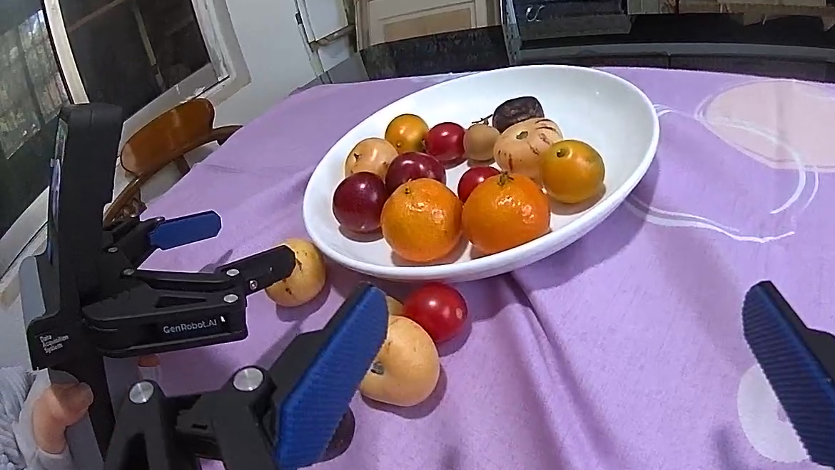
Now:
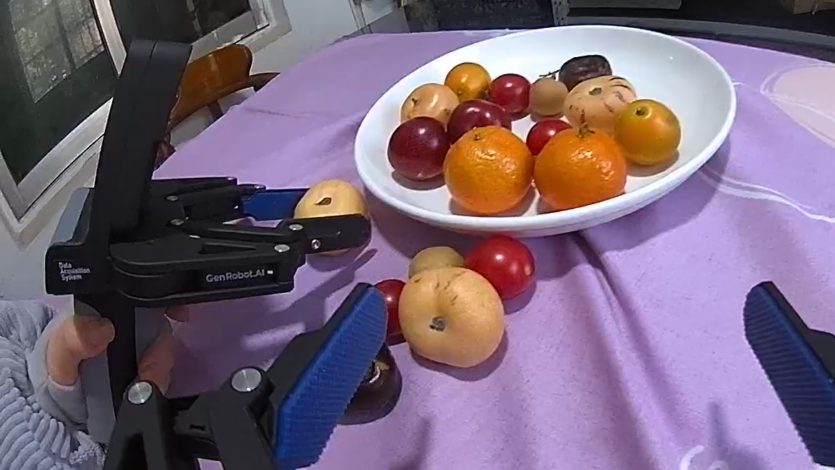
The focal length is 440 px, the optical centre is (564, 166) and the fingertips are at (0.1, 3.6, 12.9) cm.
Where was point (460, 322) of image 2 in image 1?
[396, 366]
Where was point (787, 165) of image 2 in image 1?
[717, 189]
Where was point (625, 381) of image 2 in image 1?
[550, 413]
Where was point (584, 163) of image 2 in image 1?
[504, 210]
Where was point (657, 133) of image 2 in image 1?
[579, 172]
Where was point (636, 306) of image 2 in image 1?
[562, 341]
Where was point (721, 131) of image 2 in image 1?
[642, 163]
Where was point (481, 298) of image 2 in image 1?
[414, 342]
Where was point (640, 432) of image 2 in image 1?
[565, 460]
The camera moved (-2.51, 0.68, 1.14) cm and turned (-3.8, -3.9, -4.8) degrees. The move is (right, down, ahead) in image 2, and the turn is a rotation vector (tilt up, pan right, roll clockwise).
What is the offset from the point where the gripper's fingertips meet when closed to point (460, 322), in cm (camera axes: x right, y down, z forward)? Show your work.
Same point in image 1: (396, 366)
Lens distortion: too large to triangulate
Depth by eye ≈ 15.7 cm
Right of the camera ≈ -4.0 cm
Down from the camera ≈ 6.0 cm
From the fingertips = (right, down, depth) − fingertips = (-4.0, 6.0, 15.7) − (0.1, 3.6, 12.9) = (-4.1, 2.4, 2.8) cm
Would the fingertips close on that exact spot? no
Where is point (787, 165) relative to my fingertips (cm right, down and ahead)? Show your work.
Same point in image 1: (717, 189)
Lens distortion: too large to triangulate
Depth by eye ≈ 25.1 cm
Right of the camera ≈ 14.1 cm
Down from the camera ≈ -0.1 cm
From the fingertips = (right, down, depth) − fingertips = (14.1, -0.1, 25.1) − (0.1, 3.6, 12.9) = (14.0, -3.7, 12.2) cm
Would the fingertips close on that exact spot? no
